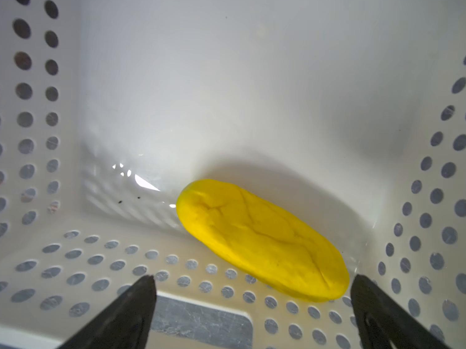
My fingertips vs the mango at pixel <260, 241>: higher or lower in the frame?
Lower.

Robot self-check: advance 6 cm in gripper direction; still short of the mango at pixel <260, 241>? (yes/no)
No.

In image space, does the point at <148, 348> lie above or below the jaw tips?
Below.

